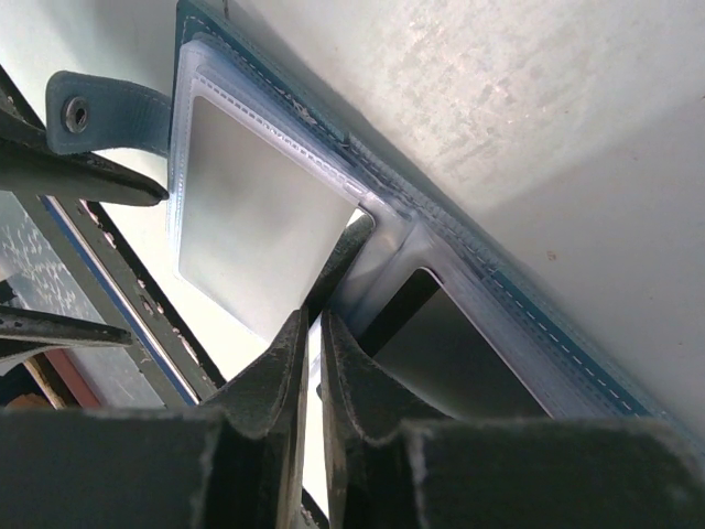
So how far away from us is the point at (57,27) in this picture?
That's 17.7 cm.

So how far away from us is the point at (452,403) in this picture?
That's 12.1 cm.

So how far away from us is the point at (259,31) in this picture?
That's 11.2 cm.

So how far away from us is the point at (674,392) in this picture?
That's 9.2 cm.

So how far away from us is the point at (1,261) in this picture?
That's 58.1 cm.

So how far away from us is the point at (186,375) in this picture?
That's 28.9 cm.

Find the depth of the point at (472,285).
Somewhere near 10.0 cm.

